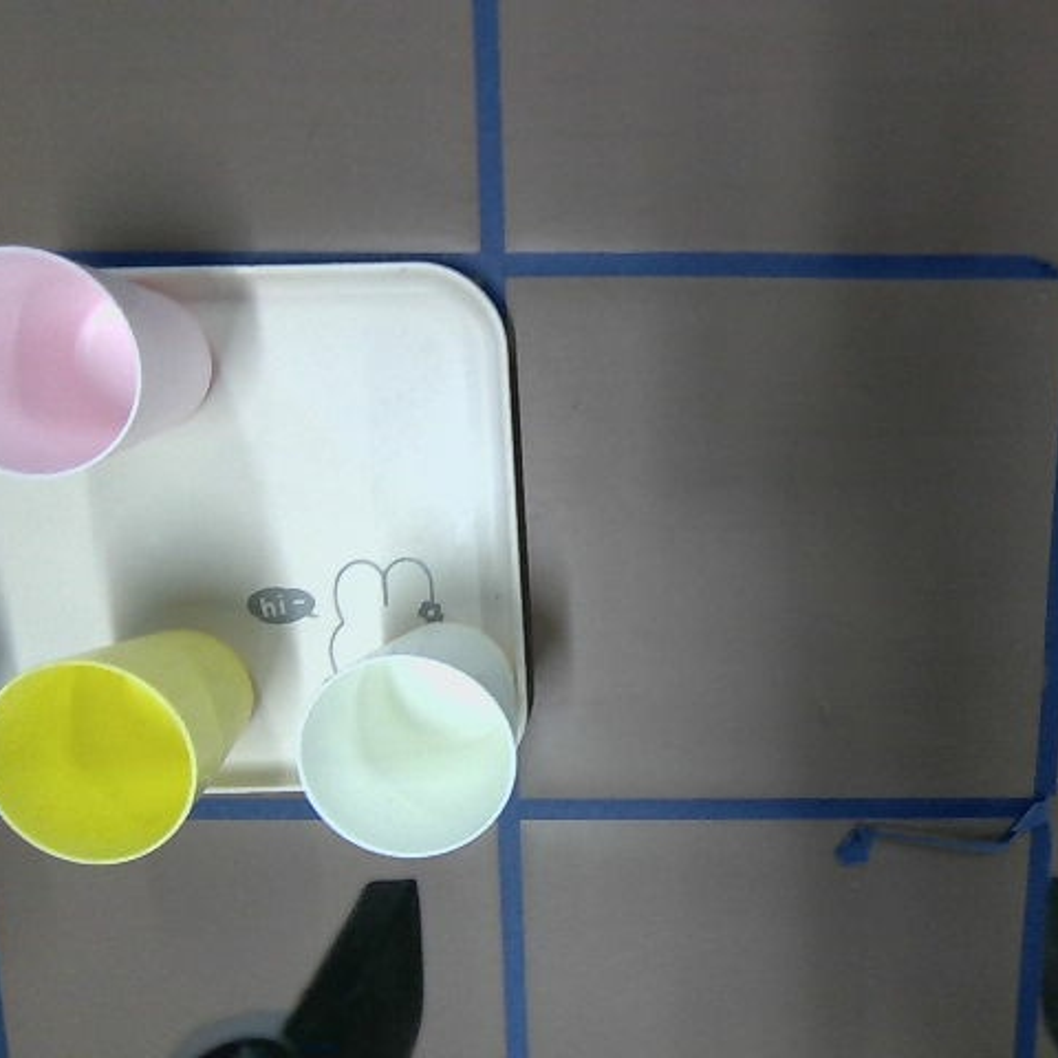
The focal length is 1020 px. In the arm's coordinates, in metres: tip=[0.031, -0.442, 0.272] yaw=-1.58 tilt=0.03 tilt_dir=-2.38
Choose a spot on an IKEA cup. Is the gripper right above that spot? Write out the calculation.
IKEA cup: at (408, 737)
Spot straight below the gripper: (682, 579)
Gap right in the picture ≈ -0.121 m
Gap up in the picture ≈ -0.066 m
Picture right, in the arm's axes = (cos(yaw), sin(yaw)) = (cos(-1.58), sin(-1.58)) = (-0.009, -1.000)
Picture up, in the arm's axes = (-sin(yaw), cos(yaw)) = (1.000, -0.009)
Move = gap right × picture right + gap up × picture up = -0.121 × (-0.009, -1.000) + (-0.066) × (1.000, -0.009) = (-0.065, 0.122) m
Target = tip + move = (0.031, -0.442) + (-0.065, 0.122) = (-0.034, -0.320) m
Length of the move = √((-0.065)² + 0.122²) = 0.138 m
Lined up (within 0.02 m)? 0.138 ≥ 0.02, so no
